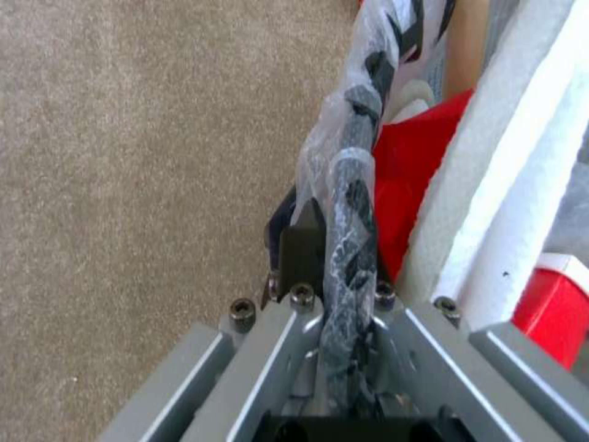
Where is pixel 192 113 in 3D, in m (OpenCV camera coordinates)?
(-0.135, -0.110, 0.401)

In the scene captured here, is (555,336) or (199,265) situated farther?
(199,265)

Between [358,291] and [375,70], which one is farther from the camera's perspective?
[375,70]

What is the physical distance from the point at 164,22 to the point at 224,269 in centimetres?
27.7

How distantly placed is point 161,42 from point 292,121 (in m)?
0.199

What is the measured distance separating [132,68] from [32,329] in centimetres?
26.0

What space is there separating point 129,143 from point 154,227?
8.9 cm

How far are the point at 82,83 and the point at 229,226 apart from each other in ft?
0.760

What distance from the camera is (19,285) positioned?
1.050 feet

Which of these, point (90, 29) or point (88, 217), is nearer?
point (88, 217)

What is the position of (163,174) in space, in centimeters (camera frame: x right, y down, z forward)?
(-16.4, -4.5, 37.6)

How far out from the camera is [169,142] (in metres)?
0.386

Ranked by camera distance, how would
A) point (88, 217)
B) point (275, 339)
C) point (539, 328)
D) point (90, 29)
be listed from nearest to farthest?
point (275, 339)
point (539, 328)
point (88, 217)
point (90, 29)

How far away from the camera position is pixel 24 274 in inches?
12.72

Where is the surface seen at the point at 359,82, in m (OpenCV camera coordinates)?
(0.028, -0.044, 0.126)

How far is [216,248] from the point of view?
1.224 feet

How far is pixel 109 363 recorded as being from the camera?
1.062ft

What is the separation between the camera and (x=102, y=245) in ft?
1.132

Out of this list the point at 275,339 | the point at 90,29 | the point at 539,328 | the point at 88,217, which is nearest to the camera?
the point at 275,339

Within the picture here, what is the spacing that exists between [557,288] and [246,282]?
0.998ft

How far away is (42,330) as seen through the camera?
316 mm

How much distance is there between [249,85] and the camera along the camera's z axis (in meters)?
0.427

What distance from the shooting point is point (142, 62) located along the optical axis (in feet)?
1.312
